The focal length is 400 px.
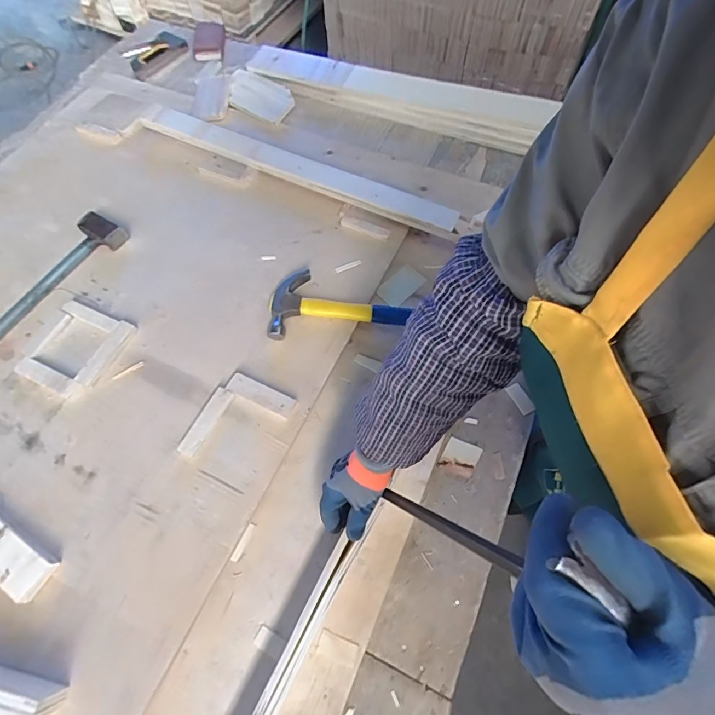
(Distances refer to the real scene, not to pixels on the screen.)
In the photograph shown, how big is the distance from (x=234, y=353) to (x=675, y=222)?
59.7 centimetres

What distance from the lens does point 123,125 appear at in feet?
2.994

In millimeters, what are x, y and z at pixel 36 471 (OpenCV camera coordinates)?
(-469, 167, 589)

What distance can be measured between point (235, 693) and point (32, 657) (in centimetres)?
25.2

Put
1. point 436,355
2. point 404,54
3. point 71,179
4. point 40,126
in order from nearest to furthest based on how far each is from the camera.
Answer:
point 436,355
point 71,179
point 40,126
point 404,54

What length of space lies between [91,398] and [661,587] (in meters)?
0.712

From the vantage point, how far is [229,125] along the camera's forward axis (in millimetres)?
883

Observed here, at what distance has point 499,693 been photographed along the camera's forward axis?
3.399 feet

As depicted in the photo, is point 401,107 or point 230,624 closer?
point 230,624

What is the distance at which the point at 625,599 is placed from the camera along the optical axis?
18.2cm

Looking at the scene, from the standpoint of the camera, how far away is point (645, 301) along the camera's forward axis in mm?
199

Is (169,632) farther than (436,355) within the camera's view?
Yes

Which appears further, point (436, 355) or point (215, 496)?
point (215, 496)

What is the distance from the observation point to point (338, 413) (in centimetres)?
64.5

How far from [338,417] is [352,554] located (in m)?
0.202

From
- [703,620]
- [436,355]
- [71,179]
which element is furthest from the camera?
[71,179]

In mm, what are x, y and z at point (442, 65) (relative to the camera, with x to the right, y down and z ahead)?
(317, -1096, 1511)

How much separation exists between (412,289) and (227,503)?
1.540 ft

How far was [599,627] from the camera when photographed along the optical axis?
0.173 meters

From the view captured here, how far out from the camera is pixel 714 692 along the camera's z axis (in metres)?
0.161

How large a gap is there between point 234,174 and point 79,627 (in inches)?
30.98

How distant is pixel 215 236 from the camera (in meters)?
0.769

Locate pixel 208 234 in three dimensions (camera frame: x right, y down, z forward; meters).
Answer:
(-0.286, -0.237, 0.775)
